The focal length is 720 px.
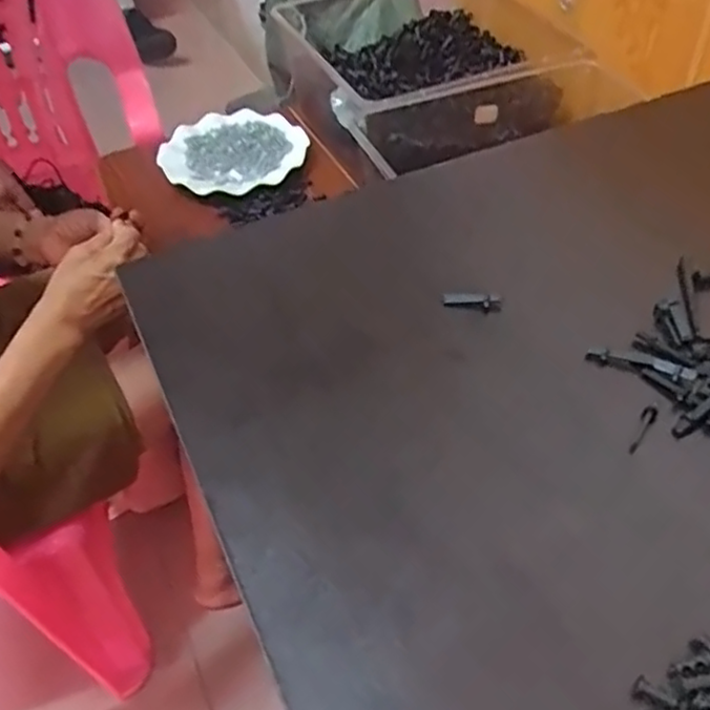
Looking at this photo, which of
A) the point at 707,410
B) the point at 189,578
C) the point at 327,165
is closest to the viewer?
the point at 707,410

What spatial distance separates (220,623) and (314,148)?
0.706 m

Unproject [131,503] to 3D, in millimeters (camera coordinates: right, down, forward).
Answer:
(-377, 251, 1223)

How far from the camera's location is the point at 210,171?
95.1cm

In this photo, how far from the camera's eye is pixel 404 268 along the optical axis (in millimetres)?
525

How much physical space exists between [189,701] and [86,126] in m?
1.113

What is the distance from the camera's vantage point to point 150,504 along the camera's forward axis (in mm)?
1234

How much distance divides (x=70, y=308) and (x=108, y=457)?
0.831ft

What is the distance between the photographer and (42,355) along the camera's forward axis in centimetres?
67.2

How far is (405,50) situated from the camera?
1.030m

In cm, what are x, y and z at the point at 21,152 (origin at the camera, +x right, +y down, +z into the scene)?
(-67.2, -40.7, 146.1)

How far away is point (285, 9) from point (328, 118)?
18.8 centimetres

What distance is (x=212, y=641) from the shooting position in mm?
1075

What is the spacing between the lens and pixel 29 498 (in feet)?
2.726

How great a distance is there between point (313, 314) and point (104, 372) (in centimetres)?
36.6

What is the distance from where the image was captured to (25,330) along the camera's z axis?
669 millimetres

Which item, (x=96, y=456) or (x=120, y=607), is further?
(x=120, y=607)

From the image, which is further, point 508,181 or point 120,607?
point 120,607

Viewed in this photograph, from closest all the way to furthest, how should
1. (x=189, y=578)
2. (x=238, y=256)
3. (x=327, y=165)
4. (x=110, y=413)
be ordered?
(x=238, y=256)
(x=110, y=413)
(x=327, y=165)
(x=189, y=578)

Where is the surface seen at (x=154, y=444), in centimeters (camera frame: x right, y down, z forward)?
(-32.3, 14.5, 117.1)

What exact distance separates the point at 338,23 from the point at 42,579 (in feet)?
3.110

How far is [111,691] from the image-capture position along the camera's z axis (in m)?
1.037

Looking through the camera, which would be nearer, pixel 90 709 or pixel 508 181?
pixel 508 181
